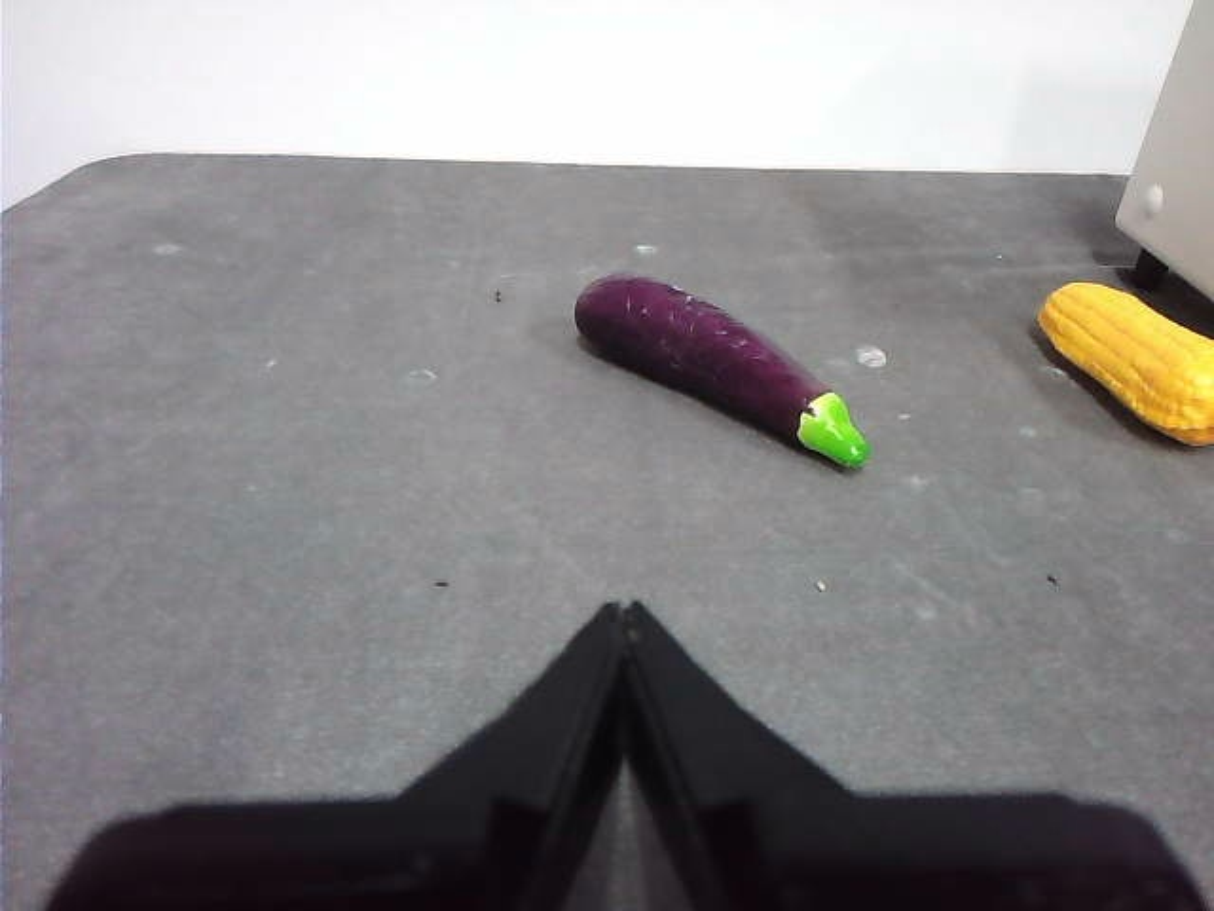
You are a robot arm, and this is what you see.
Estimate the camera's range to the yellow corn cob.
Roughly 38 cm.

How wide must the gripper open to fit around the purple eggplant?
Roughly 4 cm.

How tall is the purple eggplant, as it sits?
Roughly 4 cm.

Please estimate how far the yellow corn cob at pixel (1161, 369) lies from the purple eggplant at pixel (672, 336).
Roughly 22 cm.

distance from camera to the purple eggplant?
Roughly 40 cm.

